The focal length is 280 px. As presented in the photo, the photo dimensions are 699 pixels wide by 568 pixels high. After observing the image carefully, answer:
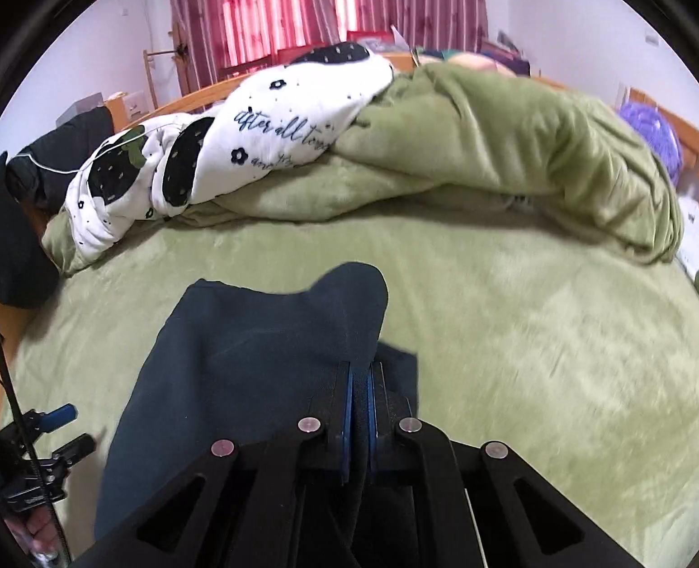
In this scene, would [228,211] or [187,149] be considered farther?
[228,211]

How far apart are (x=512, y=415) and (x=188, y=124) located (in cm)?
64.5

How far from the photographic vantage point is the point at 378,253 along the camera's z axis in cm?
35.4

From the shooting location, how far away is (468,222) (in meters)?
0.398

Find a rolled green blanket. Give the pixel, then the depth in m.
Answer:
(512, 145), 0.280 m

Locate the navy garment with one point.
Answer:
(264,353)

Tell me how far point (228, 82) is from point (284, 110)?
0.507 m

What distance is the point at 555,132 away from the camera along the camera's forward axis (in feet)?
0.790

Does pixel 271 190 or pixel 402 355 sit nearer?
pixel 402 355

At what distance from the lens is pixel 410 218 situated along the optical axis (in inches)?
16.16

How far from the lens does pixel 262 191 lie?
1.338 ft

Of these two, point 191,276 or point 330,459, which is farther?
point 191,276

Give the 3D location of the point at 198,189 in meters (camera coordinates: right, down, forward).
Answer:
(-0.244, -0.156, 0.386)

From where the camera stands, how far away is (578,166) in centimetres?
25.7

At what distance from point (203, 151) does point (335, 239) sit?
0.795ft

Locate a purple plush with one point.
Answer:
[648,131]

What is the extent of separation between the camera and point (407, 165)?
34.4 centimetres

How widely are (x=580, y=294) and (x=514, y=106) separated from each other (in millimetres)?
258

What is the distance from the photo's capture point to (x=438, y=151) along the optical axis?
31.6cm

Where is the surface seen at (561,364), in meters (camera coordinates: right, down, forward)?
(0.218, 0.080, 0.217)
